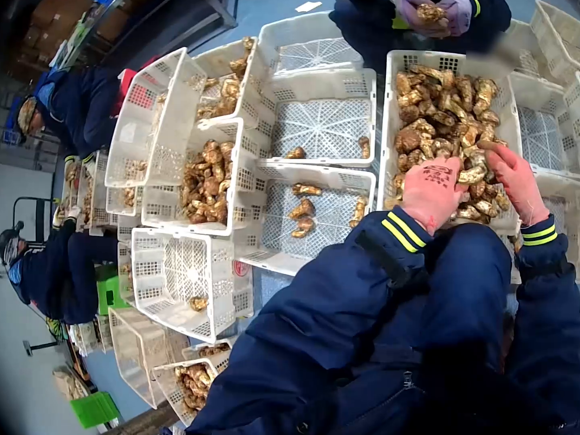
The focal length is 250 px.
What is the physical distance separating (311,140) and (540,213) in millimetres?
817

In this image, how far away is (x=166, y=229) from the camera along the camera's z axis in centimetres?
78.6

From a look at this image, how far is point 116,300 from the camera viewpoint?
1150mm

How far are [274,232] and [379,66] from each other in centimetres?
72.5

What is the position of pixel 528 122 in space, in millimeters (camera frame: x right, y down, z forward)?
(901, -375, 559)

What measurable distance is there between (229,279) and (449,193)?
73.8 cm

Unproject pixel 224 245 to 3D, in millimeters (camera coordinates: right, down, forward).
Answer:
(-229, 97, 837)

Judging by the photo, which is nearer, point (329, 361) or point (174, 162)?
point (329, 361)

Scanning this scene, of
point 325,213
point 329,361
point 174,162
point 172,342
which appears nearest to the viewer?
point 329,361

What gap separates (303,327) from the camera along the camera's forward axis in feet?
0.92

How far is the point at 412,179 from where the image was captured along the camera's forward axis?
31.2cm

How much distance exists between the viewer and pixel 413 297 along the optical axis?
372 millimetres

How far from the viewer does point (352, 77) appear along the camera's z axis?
2.585ft

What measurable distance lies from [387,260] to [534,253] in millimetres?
253

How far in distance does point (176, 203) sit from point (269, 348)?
892mm

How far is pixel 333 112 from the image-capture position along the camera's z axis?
90.2 cm

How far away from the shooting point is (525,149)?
0.58 m

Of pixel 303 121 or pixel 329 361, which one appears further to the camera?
pixel 303 121

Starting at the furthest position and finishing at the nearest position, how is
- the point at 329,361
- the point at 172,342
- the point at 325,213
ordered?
the point at 172,342 → the point at 325,213 → the point at 329,361

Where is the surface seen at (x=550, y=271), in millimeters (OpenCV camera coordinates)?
(363, 80, 194)

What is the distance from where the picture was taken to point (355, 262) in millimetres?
277

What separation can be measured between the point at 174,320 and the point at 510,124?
4.084ft
